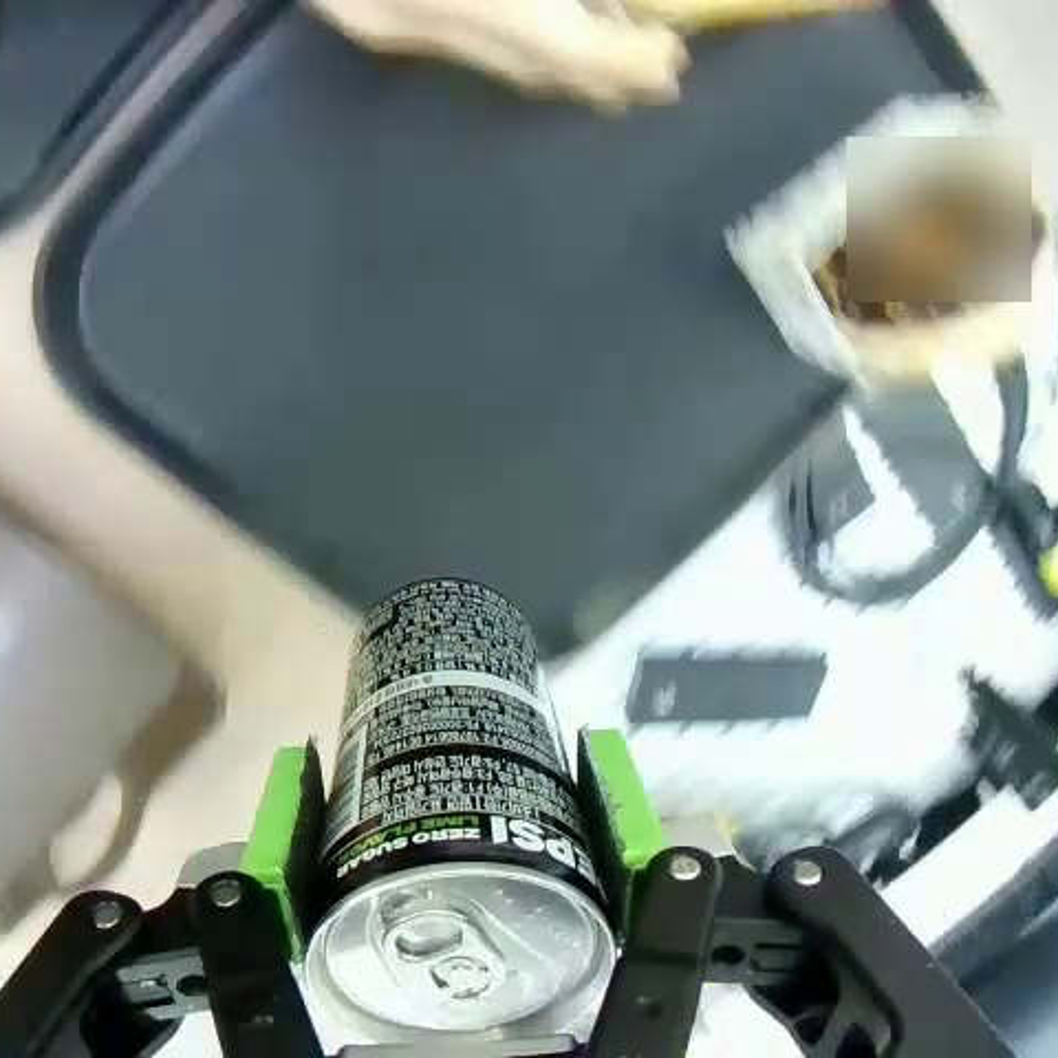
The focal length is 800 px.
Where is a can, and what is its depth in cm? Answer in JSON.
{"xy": [466, 924], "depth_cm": 10.6}
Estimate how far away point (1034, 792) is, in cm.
56.1
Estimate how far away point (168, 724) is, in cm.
34.0
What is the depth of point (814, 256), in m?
0.220
